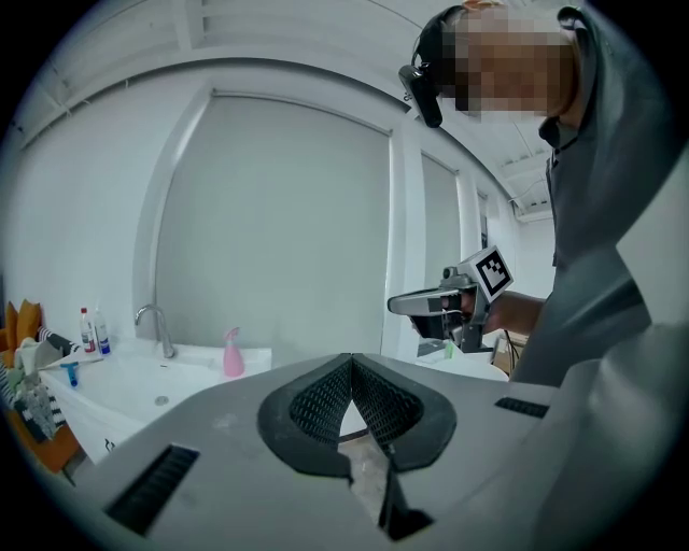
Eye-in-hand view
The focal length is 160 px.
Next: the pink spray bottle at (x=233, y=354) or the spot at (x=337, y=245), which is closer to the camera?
pink spray bottle at (x=233, y=354)
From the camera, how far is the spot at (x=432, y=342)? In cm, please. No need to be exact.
170
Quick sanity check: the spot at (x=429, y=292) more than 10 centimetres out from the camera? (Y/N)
Y
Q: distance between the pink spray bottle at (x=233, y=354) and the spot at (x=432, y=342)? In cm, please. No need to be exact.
193
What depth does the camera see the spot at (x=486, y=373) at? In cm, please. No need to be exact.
100
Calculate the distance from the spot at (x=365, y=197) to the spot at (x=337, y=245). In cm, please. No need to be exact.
44
